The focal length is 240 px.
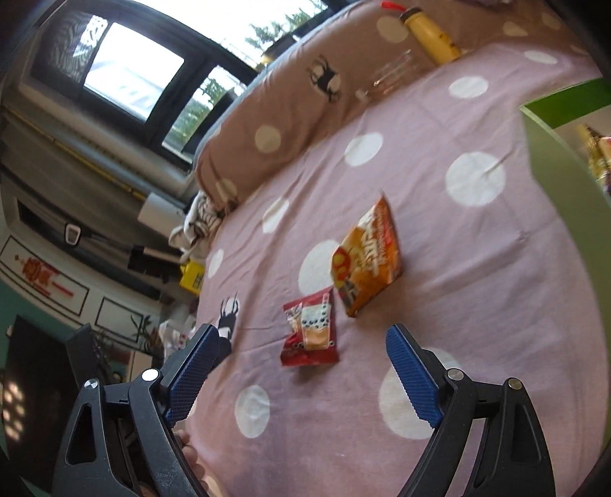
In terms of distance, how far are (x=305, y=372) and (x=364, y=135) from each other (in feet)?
1.132

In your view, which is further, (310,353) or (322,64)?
(322,64)

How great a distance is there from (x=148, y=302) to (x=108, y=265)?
569 millimetres

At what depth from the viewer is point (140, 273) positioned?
1096 millimetres

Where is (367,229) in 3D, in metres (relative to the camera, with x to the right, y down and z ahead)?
(0.048, -0.024, 0.172)

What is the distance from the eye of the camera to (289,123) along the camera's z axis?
18.55 inches

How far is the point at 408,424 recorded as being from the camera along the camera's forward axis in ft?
0.416

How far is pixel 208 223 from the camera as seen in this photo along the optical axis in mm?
653

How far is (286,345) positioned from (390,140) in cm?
29.3

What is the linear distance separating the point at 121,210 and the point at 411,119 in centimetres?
145.0

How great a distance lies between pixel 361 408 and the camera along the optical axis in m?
0.160

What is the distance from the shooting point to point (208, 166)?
22.34 inches

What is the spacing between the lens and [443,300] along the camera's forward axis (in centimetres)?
15.6

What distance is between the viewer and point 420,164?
228 mm

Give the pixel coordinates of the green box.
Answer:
(561,184)

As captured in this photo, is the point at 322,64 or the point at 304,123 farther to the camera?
the point at 304,123

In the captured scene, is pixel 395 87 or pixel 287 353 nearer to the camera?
pixel 287 353

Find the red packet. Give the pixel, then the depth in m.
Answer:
(310,332), 0.216 m

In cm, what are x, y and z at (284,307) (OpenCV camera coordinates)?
(-2.2, 5.3, 26.9)
